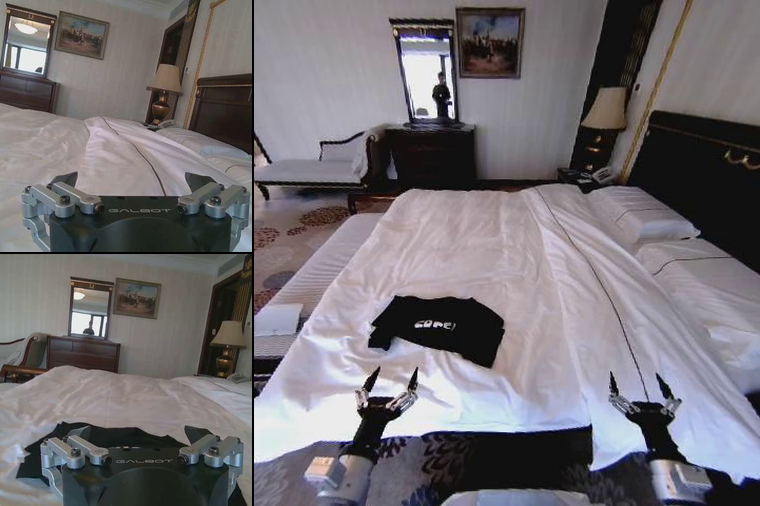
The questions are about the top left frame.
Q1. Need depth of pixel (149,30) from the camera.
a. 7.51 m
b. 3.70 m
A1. b

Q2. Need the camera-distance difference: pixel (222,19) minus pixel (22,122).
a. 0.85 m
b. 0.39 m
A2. a

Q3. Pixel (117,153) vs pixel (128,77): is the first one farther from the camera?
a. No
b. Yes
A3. a

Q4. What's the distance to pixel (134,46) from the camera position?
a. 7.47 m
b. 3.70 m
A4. b

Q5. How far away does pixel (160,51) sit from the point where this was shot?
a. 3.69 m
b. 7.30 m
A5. a

